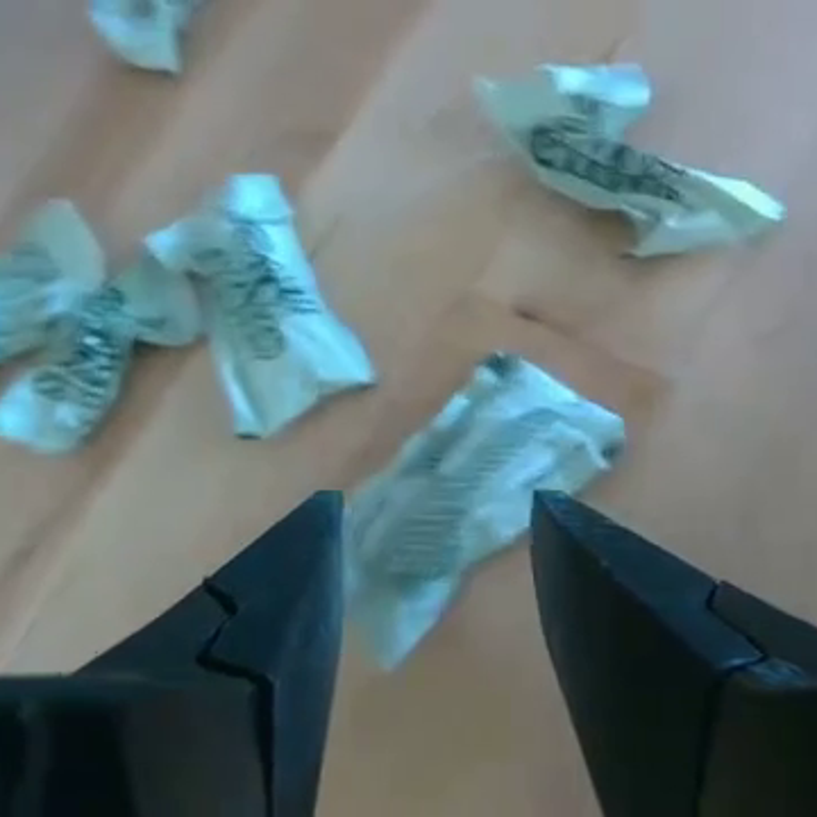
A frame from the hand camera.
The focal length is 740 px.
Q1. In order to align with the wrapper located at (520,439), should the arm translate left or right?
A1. That's right.

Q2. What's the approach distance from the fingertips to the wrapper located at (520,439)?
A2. Close to 2.0cm.

